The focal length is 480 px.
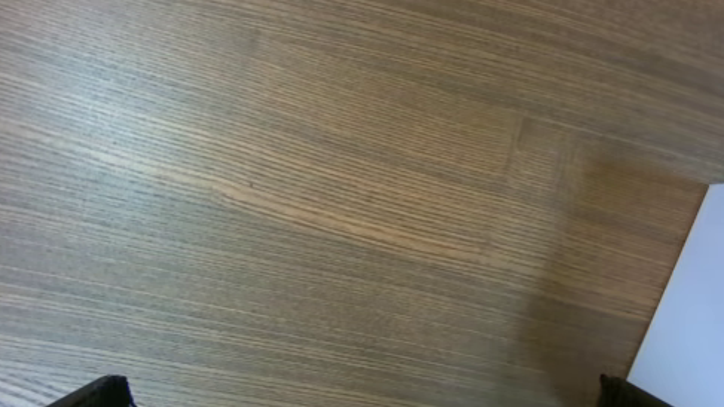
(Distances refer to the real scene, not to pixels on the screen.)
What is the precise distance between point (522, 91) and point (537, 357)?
16.2 centimetres

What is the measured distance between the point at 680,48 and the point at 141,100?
1.081ft

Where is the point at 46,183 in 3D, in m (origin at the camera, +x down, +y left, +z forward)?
(-0.011, 0.171, 0.263)

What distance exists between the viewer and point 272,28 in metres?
0.28

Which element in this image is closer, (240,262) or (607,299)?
(240,262)

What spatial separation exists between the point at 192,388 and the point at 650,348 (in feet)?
0.89

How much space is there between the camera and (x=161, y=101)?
0.892 feet

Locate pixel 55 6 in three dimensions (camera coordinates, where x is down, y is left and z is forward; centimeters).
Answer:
(-10.7, 16.7, 26.9)

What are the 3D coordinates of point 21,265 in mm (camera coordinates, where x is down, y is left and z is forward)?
(33, 184, 259)

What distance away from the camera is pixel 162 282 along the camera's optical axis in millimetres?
266

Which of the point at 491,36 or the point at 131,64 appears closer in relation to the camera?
the point at 131,64

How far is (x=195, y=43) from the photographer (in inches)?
10.85

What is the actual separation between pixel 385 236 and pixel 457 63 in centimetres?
11.2

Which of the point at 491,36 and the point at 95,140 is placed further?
the point at 491,36

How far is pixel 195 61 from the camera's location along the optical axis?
275 millimetres

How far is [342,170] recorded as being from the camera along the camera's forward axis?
0.28 meters

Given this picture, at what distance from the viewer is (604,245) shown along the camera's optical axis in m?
0.30

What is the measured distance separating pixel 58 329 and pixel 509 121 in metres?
0.28

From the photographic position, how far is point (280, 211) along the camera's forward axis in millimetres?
276

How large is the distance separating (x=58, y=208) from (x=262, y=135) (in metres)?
0.12

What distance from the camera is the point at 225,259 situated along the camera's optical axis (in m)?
0.27
